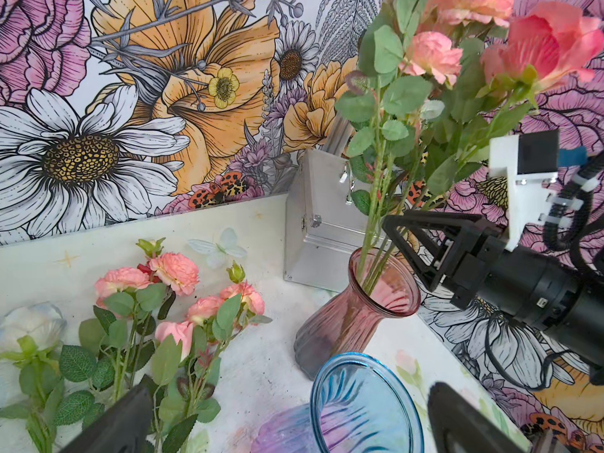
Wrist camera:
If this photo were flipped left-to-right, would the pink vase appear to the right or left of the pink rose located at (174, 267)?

Left.

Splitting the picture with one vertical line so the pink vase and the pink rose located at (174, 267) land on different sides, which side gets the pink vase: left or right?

Right.

